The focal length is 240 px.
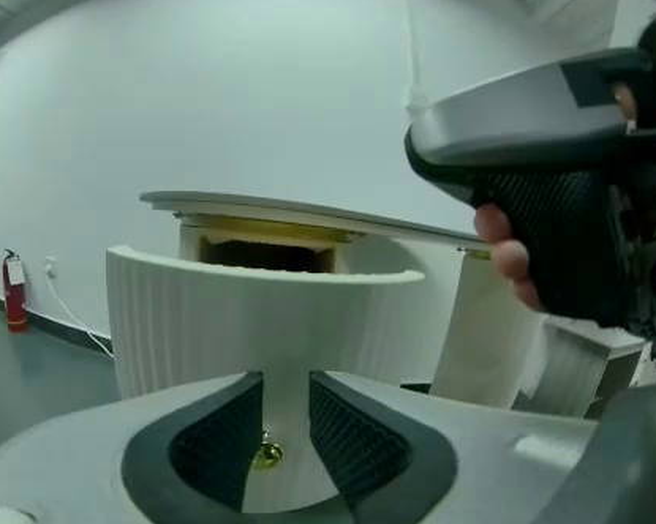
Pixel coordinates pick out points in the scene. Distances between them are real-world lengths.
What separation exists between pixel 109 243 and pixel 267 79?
103.2 centimetres

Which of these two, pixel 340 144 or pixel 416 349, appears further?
pixel 416 349

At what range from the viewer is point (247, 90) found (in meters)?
0.821

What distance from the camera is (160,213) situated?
84.7 centimetres

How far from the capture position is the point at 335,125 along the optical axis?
0.879 metres

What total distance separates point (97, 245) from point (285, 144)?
1.007 meters

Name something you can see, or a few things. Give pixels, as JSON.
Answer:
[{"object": "fire extinguisher", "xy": [15, 291]}, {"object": "small gold knob", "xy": [266, 452]}]

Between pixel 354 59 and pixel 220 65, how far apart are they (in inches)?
23.11

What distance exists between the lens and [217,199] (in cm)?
28.8

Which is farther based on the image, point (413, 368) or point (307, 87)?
point (413, 368)

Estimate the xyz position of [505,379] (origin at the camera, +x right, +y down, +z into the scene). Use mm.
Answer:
(464, 302, 519)

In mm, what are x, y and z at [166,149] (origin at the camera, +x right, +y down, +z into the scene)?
(-675, -487, 815)

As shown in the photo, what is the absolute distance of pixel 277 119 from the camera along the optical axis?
853mm

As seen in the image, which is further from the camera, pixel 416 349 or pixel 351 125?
pixel 416 349

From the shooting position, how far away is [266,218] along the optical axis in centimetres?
31.1

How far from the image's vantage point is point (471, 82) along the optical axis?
2.998 feet

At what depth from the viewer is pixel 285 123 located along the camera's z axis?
0.859 meters

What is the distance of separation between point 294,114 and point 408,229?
0.759m
